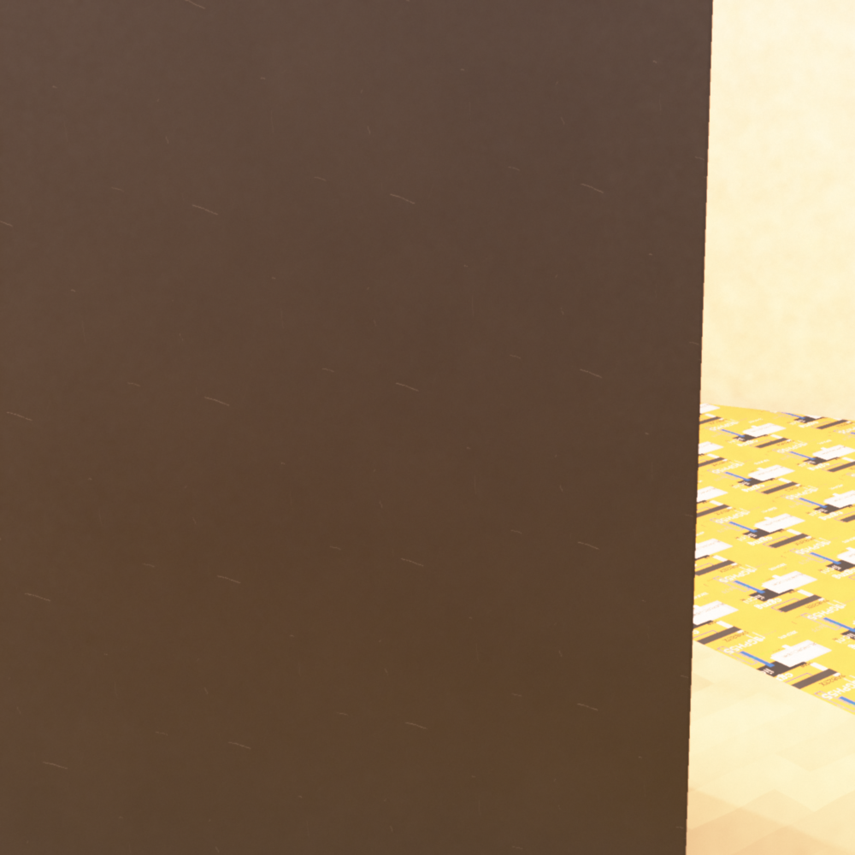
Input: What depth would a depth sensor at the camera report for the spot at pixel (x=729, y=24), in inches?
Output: I'd estimate 137.2 inches.
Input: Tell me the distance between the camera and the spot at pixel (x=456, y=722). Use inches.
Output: Somewhere near 28.7 inches.
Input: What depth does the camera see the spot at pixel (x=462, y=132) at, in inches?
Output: I'd say 25.6 inches.
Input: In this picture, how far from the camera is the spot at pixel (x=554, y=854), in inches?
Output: Approximately 30.0 inches.
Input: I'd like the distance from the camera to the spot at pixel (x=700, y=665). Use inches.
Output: That's 42.4 inches.
